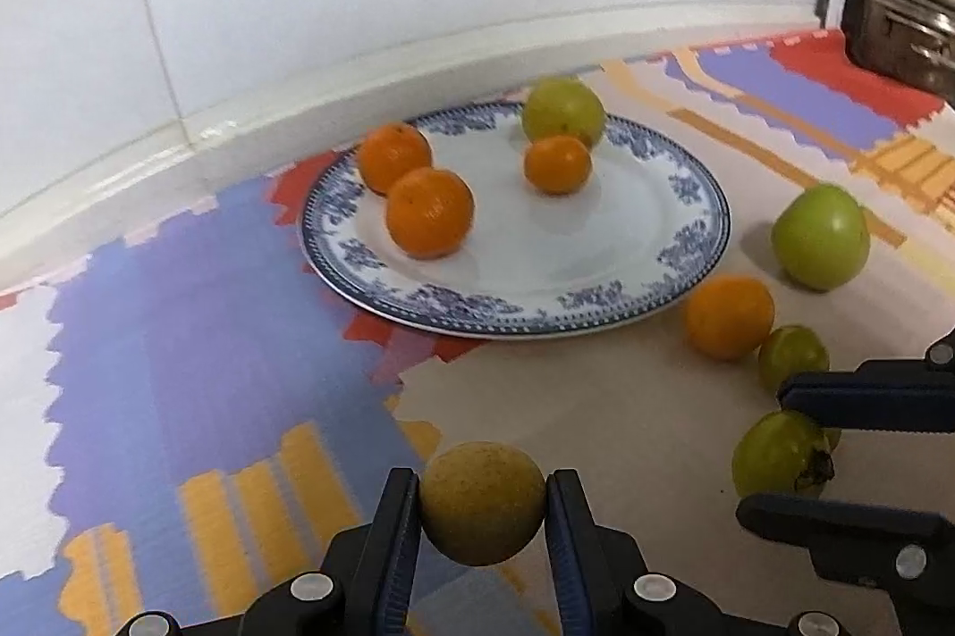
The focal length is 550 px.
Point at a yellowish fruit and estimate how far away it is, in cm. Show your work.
Location: (485, 495)
Opposite edges: (421, 504), (545, 504)
Span in pixels = 545 - 421 = 124 px
True span: about 2.7 cm
Depth = focal length * true span / span in pixels = 550 * 2.7 / 124 = 12.0 cm
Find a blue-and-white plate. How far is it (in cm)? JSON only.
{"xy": [610, 253], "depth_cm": 24.6}
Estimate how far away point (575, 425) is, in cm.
18.8
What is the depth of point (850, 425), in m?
0.121
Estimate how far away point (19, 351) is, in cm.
23.0
